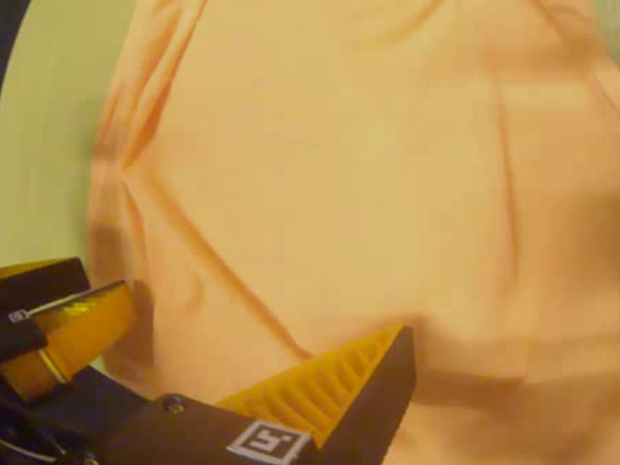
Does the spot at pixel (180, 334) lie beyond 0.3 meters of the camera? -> no
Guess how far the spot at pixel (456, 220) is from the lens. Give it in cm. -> about 14.8 centimeters
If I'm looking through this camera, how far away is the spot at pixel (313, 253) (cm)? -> about 18.2 centimeters
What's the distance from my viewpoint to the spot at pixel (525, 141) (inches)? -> about 5.3 inches
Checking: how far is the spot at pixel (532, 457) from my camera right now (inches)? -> about 5.5 inches
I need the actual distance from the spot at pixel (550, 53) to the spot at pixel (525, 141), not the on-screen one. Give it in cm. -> about 4.0 centimeters
